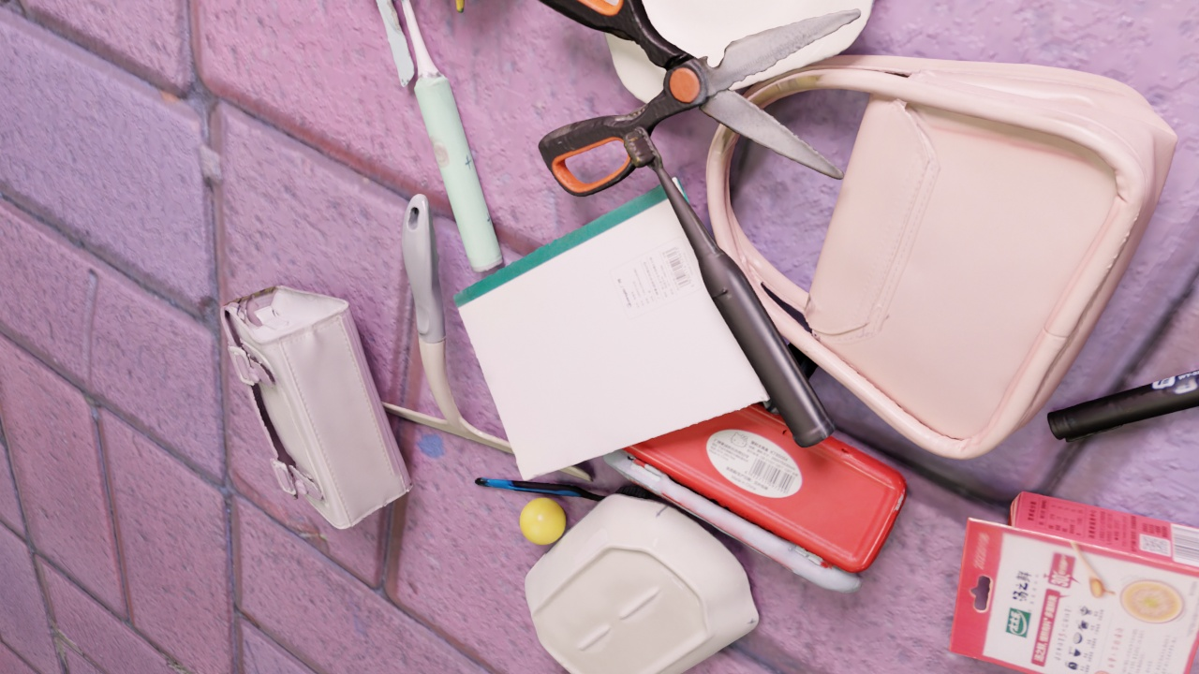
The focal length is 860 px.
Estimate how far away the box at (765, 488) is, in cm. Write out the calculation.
Edge pixels: (616, 451), (858, 587)
Actual size parallel to the image plane ≈ 19.9 cm
Size in the image = √((858 − 616)² + (587 − 451)²) = 278 px
Distance = focal length × actual size ÷ size in the image = 860 × 19.9 ÷ 278 = 61.6 cm
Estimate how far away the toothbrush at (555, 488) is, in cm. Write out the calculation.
Edge pixels: (481, 486), (653, 494)
Actual size parallel to the image plane ≈ 14.9 cm
Size in the image = √((653 − 481)² + (494 − 486)²) = 172 px
Distance = focal length × actual size ÷ size in the image = 860 × 14.9 ÷ 172 = 74.5 cm
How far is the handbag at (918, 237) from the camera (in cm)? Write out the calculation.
Edge pixels: (704, 175), (1167, 175)
Actual size parallel to the image plane ≈ 25.7 cm
Size in the image = 1167 − 704 = 463 px
Distance = focal length × actual size ÷ size in the image = 860 × 25.7 ÷ 463 = 47.7 cm
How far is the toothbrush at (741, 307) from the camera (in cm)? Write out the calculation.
Edge pixels: (638, 129), (820, 442)
Actual size parallel to the image plane ≈ 21.3 cm
Size in the image = √((820 − 638)² + (442 − 129)²) = 362 px
Distance = focal length × actual size ÷ size in the image = 860 × 21.3 ÷ 362 = 50.6 cm
